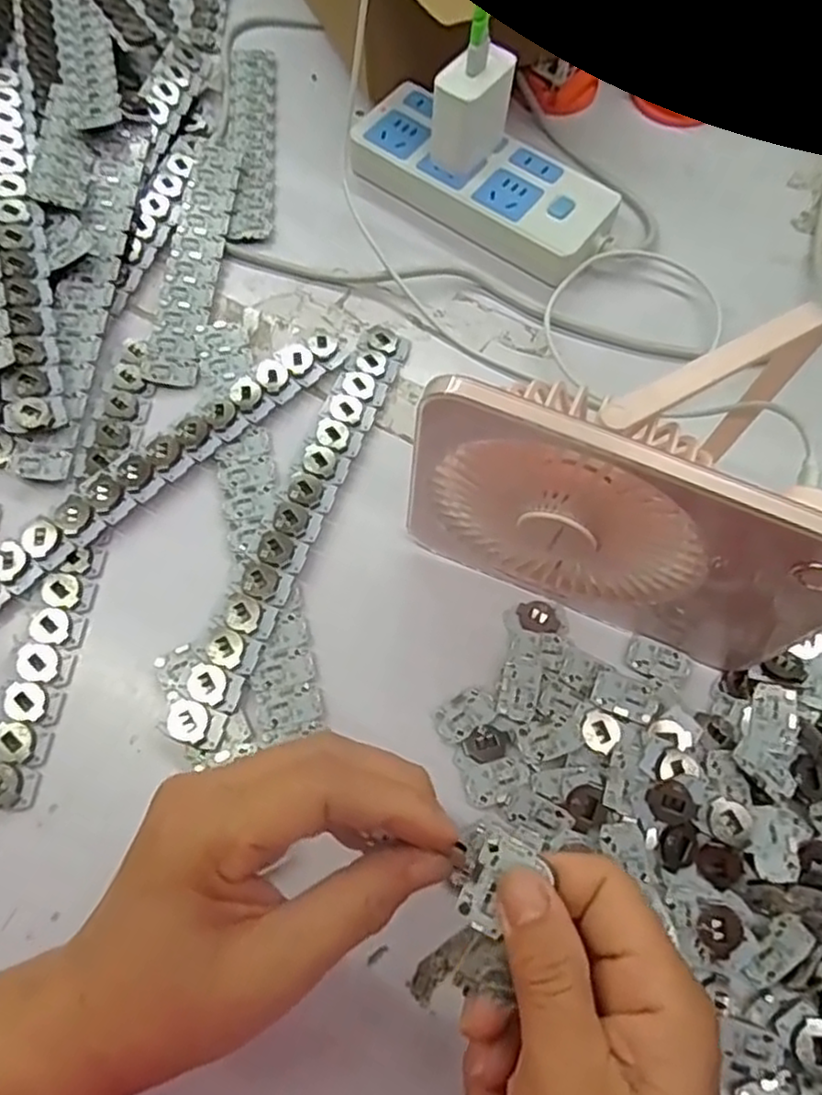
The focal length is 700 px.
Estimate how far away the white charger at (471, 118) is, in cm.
41.9
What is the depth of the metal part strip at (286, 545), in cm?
36.2
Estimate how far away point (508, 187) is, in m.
0.43
